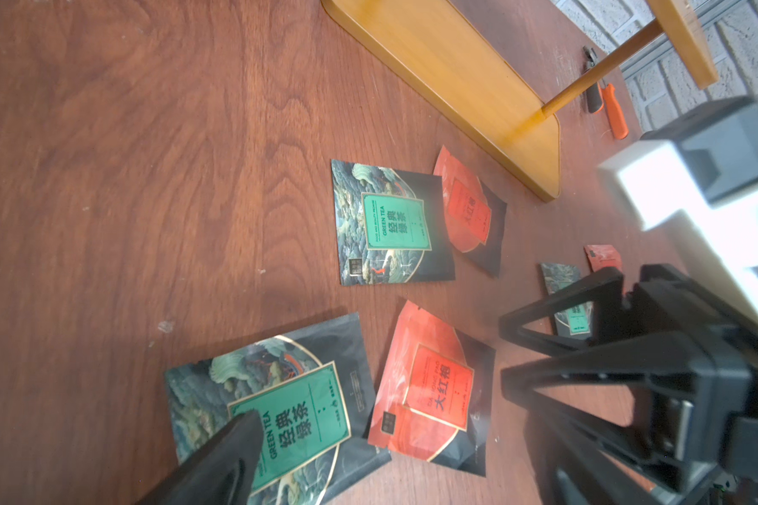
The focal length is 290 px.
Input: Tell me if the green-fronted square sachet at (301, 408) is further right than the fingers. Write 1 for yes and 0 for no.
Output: 0
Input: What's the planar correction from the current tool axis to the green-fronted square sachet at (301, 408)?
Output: Aligning the claw with the green-fronted square sachet at (301, 408) in the end effector's frame takes 4.7 centimetres left and 3.9 centimetres down.
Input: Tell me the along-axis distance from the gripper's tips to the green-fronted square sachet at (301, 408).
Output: The green-fronted square sachet at (301, 408) is 3.3 centimetres ahead.
